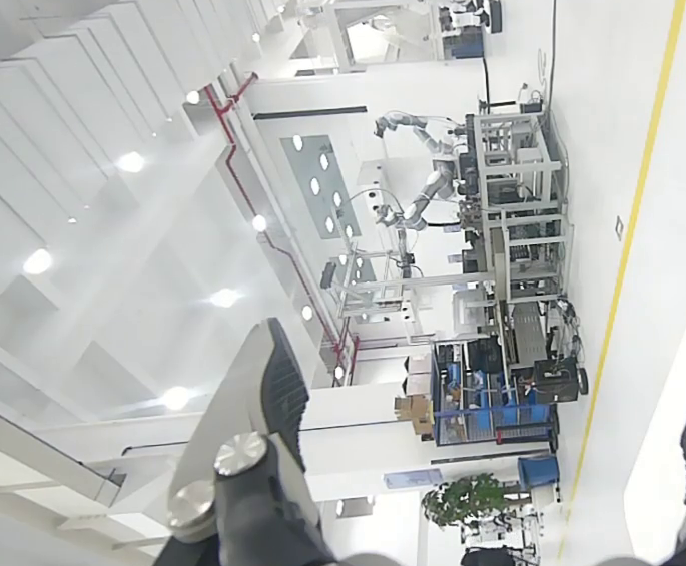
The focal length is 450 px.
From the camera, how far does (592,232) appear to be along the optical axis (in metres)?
3.044

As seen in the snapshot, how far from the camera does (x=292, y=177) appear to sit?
7.283m

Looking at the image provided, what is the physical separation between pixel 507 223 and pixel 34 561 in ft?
18.053

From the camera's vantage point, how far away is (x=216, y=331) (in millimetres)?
6490

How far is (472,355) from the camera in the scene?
5.215 m

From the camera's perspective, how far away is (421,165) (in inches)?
246.47

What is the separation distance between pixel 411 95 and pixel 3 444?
17.865 ft

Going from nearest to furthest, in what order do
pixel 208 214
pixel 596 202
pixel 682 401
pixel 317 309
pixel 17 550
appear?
pixel 682 401 → pixel 596 202 → pixel 17 550 → pixel 208 214 → pixel 317 309

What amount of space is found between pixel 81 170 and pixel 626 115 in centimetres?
408.2

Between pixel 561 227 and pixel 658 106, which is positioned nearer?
pixel 658 106

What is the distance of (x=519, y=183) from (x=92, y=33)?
3537mm

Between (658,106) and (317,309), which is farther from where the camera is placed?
(317,309)

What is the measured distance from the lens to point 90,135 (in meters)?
4.425

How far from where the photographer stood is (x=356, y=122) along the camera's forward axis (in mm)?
6610

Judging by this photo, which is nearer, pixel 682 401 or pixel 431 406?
pixel 682 401

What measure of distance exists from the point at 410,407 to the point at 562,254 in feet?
9.444

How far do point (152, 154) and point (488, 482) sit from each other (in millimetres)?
5497

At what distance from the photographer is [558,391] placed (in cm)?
366.9

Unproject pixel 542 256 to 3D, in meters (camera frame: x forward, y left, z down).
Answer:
(3.945, -1.879, -0.252)

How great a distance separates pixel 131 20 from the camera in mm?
4597

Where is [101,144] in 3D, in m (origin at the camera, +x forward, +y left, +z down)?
(4.508, 1.783, -1.109)

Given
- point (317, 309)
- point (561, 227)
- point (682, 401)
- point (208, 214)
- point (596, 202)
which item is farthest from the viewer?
point (317, 309)

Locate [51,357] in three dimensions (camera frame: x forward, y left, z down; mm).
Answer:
(4831, 2266, 637)
